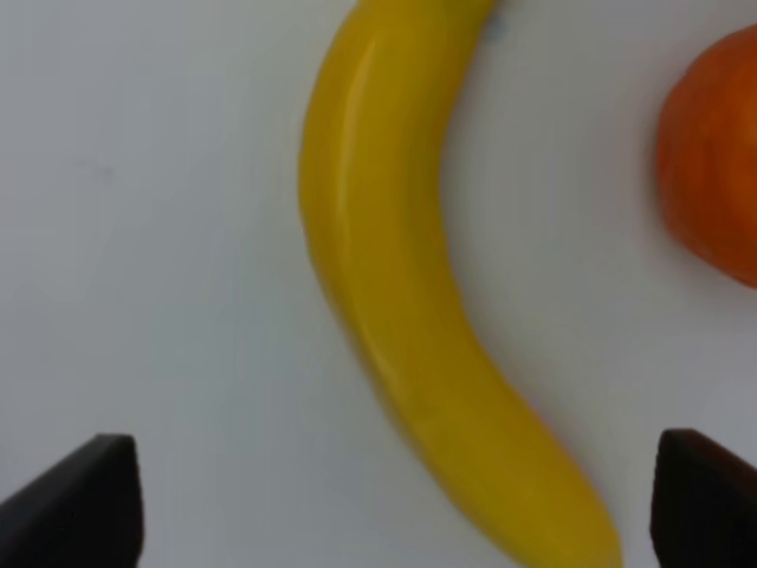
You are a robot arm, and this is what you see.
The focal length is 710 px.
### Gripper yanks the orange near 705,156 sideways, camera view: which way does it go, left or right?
Left

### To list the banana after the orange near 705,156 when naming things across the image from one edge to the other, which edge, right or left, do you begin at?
Right

